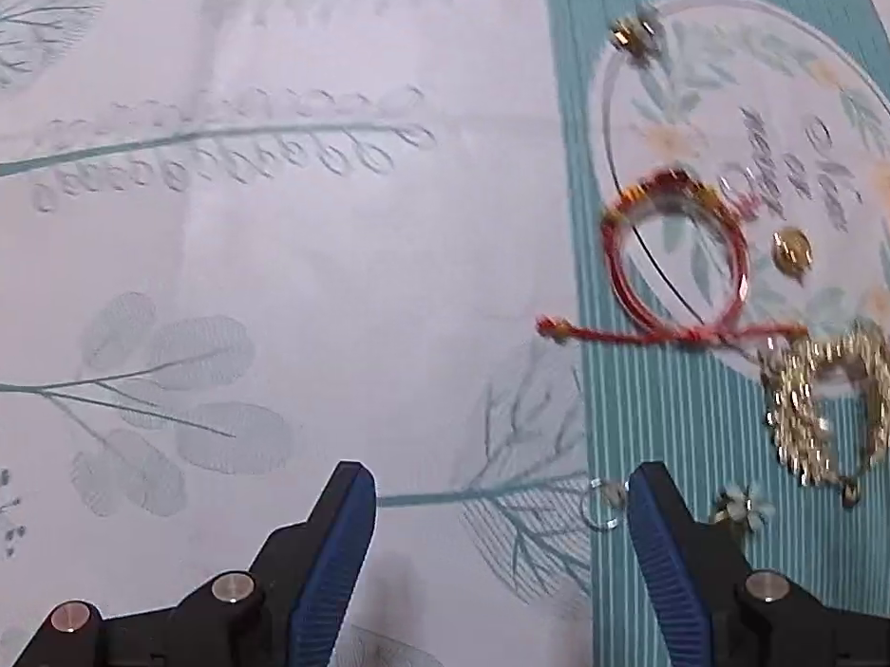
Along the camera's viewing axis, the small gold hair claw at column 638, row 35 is 22.9 centimeters out.
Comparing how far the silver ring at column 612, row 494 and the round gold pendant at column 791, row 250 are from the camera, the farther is the round gold pendant.
